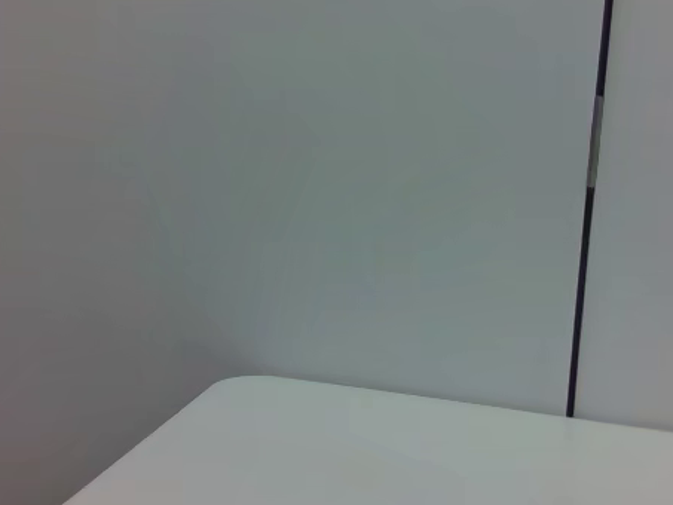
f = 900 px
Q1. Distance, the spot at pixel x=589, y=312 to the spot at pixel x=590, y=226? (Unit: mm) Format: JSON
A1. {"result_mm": 46}

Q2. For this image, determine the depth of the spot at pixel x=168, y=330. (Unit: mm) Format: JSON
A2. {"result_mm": 545}

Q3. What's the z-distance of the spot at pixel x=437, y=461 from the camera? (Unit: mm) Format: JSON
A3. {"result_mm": 424}

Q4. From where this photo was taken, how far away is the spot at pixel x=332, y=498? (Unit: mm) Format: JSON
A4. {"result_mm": 383}

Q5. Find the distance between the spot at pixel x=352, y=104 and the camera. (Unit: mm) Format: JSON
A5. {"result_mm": 485}

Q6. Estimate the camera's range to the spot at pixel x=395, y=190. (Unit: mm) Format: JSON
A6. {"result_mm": 489}

